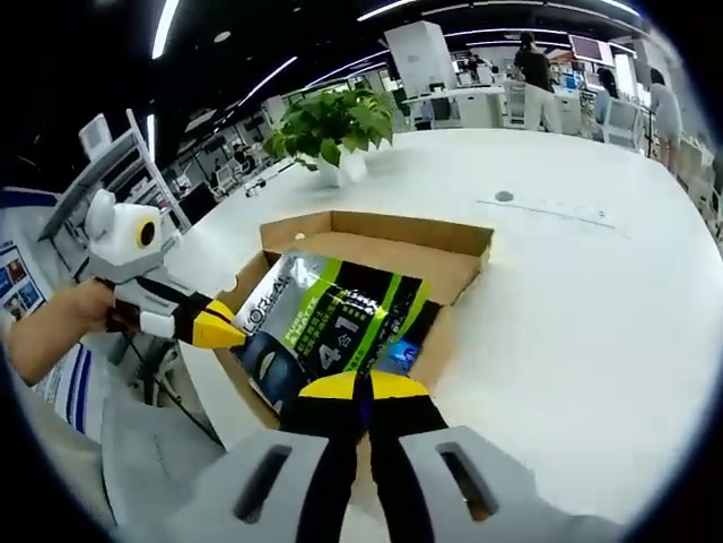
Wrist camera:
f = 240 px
Give me the difference in range between the broad white table located at (565, 294) and the spot at pixel (252, 407), the first being farther. I need it in cm. No need to be exact. -> About 5 centimeters.
Give me the difference in range between the box located at (379, 240) and the pouch located at (328, 322), the first being farther. I need it in cm. No need to be exact. -> About 22 centimeters.
Give me the difference in range between the spot at pixel (547, 162) and the spot at pixel (445, 396), the first being farther. I need it in cm. No need to be exact. -> About 23 centimeters.
Give me the difference in range between the potted plant located at (328, 122) and the spot at pixel (513, 200), the first being farther. I need it in cm. No need to be exact. -> About 15 centimeters.
What's the distance from my viewpoint to the spot at pixel (347, 169), in cm? No need to be exact. -> About 65 centimeters.
Is the spot at pixel (177, 154) in excess of 1000 centimeters from the lens? True or false? -> False.
Please determine how far apart the spot at pixel (445, 396) and the broad white table located at (565, 294) are. I need it in cm. No need to be exact. -> About 19 centimeters.
